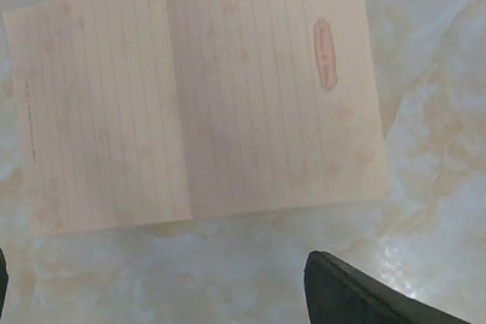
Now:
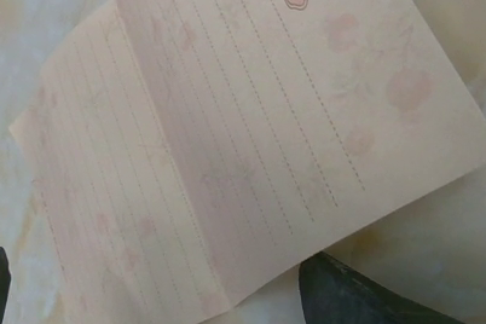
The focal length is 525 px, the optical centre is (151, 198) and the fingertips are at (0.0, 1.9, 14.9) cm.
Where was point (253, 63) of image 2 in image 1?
[286, 100]
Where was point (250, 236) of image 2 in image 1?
[236, 186]
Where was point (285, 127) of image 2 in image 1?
[294, 141]
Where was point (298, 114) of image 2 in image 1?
[304, 138]
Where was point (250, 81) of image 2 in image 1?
[281, 109]
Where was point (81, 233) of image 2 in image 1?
[74, 134]
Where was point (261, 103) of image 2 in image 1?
[283, 123]
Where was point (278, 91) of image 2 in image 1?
[297, 122]
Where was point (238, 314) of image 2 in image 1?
[196, 222]
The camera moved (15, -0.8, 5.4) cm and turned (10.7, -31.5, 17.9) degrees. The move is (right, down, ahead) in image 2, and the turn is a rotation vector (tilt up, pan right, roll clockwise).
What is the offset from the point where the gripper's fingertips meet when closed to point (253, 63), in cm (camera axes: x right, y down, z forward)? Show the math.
Same point in image 1: (286, 100)
Lens distortion: small
With the camera's turn undone = (286, 100) rotated by (-10.7, 31.5, -17.9) degrees = (635, 80)
Parallax in x = 635 - 253 = 382 px
Pixels from centre = 635 - 151 = 484 px
Depth = (focal length * move right - pixels from centre * move ahead) / parallax = (525 * 15 - 484 * 5.4) / 382 = (7875 - 2613.6) / 382 = 5261.4 / 382 = 13.8 cm
Right of the camera = (x - centre x) * depth / focal length = (253 - 151) * 13.8 / 525 = 2.7 cm
Down from the camera = (y - centre y) * depth / focal length = (63 - 198) * 13.8 / 525 = -3.5 cm
Offset = (right, down, depth) - fingertips = (2.7, -3.5, 13.8) - (0.0, 1.9, 14.9) = (2.7, -5.4, -1.1) cm
Would closing now pinch that exact spot? no
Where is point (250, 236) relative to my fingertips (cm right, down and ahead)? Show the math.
Same point in image 1: (236, 186)
Lens distortion: small
With the camera's turn undone = (236, 186) rotated by (-10.7, 31.5, -17.9) degrees = (607, 208)
Parallax in x = 607 - 250 = 357 px
Pixels from centre = 607 - 151 = 456 px
Depth = (focal length * move right - pixels from centre * move ahead) / parallax = (525 * 15 - 456 * 5.4) / 357 = (7875 - 2462.4) / 357 = 5412.6 / 357 = 15.2 cm
Right of the camera = (x - centre x) * depth / focal length = (250 - 151) * 15.2 / 525 = 2.9 cm
Down from the camera = (y - centre y) * depth / focal length = (236 - 198) * 15.2 / 525 = 1.1 cm
Offset = (right, down, depth) - fingertips = (2.9, 1.1, 15.2) - (0.0, 1.9, 14.9) = (2.9, -0.8, 0.3) cm
Would closing now pinch that exact spot? maybe
